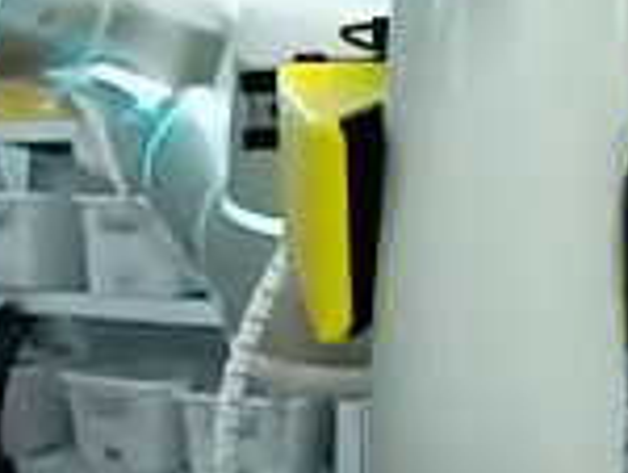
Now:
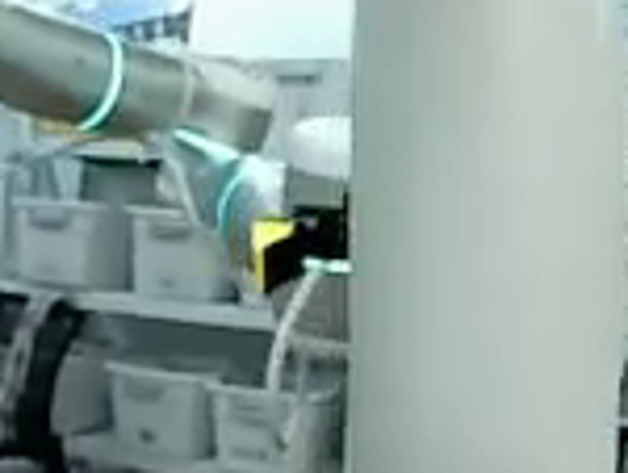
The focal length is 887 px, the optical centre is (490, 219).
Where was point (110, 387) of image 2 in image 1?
[68, 401]
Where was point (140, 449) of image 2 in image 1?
[106, 469]
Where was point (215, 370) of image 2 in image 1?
[182, 376]
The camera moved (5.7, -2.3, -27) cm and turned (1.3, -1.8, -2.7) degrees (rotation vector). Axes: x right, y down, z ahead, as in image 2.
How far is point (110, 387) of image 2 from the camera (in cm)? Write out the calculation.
Same point in image 1: (68, 401)
Lens distortion: too large to triangulate
Depth ≈ 226.6 cm
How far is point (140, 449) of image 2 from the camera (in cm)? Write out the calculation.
Same point in image 1: (106, 469)
Lens distortion: too large to triangulate
Depth ≈ 217.8 cm
